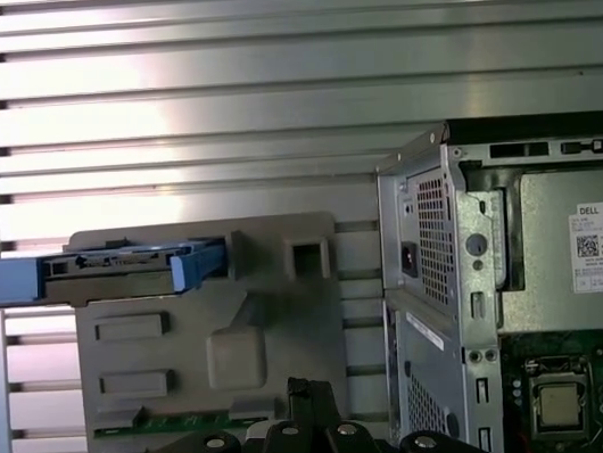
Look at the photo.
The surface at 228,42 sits 0.37 m from the camera.
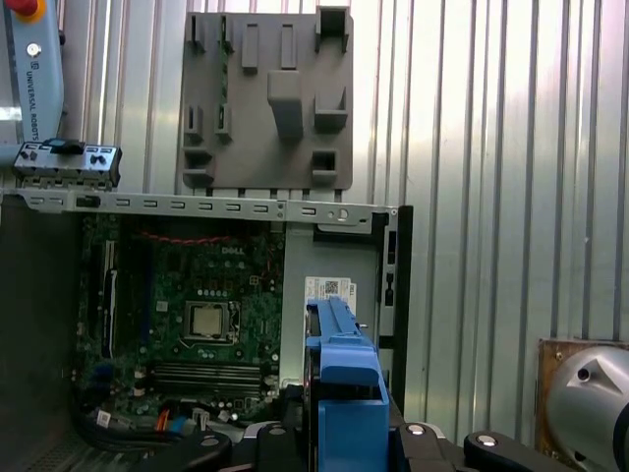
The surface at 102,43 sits 0.48 m from the camera.
